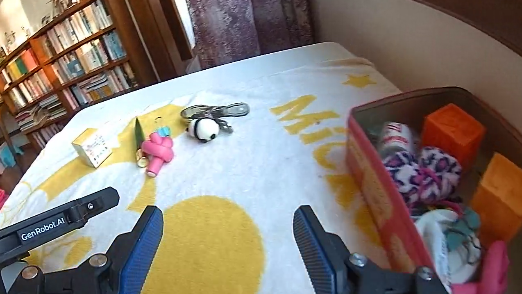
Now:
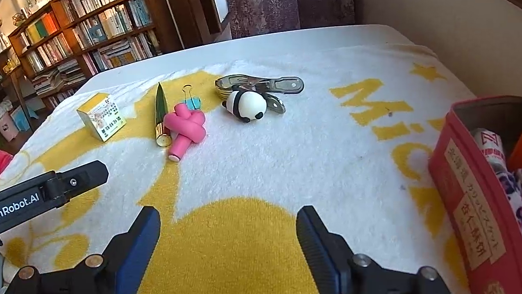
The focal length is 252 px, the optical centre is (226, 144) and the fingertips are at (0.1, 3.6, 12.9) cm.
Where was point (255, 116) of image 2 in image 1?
[209, 137]
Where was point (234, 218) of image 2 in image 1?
[195, 210]
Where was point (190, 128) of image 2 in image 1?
[162, 151]
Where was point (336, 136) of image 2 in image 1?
[271, 145]
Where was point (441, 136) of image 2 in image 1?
[347, 134]
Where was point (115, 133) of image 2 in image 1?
[104, 160]
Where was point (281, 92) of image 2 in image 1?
[232, 116]
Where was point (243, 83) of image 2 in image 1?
[201, 112]
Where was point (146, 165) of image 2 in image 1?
[131, 182]
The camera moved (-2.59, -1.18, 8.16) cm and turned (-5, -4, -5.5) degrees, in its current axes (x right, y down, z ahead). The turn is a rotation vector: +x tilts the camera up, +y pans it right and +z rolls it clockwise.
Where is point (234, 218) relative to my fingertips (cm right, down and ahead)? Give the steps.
Same point in image 1: (195, 210)
Lens distortion: small
With the camera's turn undone = (195, 210) rotated by (5, 4, 5.5) degrees = (208, 184)
Shift in y = 184 − 218 = -34 px
Pixels from centre = 184 − 144 = 40 px
Depth = (focal length × move down − pixels from centre × move ahead) / shift = (252 × (-1.18) − 40 × 8.16) / (-34) = (-297.36 − 326.4) / (-34) = -623.76 / (-34) = 18.3 cm
Right of the camera = (x − centre x) × depth / focal length = (234 − 226) × 18.3 / 252 = 0.6 cm
Down from the camera = (y − centre y) × depth / focal length = (218 − 144) × 18.3 / 252 = 5.4 cm
Offset = (right, down, depth) − fingertips = (0.6, 5.4, 18.3) − (0.1, 3.6, 12.9) = (0.5, 1.8, 5.4) cm
Would closing now pinch that exact spot? no
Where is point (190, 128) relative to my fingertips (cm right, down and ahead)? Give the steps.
Same point in image 1: (162, 151)
Lens distortion: too large to triangulate
Depth by eye ≈ 24.7 cm
Right of the camera = (x − centre x) × depth / focal length = (190 − 226) × 24.7 / 252 = -3.5 cm
Down from the camera = (y − centre y) × depth / focal length = (128 − 144) × 24.7 / 252 = -1.6 cm
Offset = (right, down, depth) − fingertips = (-3.5, -1.6, 24.7) − (0.1, 3.6, 12.9) = (-3.6, -5.2, 11.8) cm
Would closing now pinch that exact spot? no
